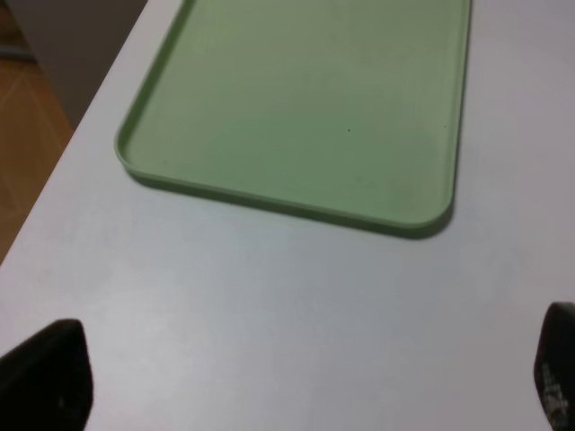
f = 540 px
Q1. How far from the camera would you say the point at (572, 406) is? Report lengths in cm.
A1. 10 cm

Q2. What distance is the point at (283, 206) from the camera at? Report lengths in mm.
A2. 413 mm

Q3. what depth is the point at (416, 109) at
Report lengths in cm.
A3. 46 cm

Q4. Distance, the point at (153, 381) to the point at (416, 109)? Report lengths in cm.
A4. 30 cm

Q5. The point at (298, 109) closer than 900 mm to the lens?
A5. yes

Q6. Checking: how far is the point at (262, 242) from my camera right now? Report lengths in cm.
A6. 40 cm

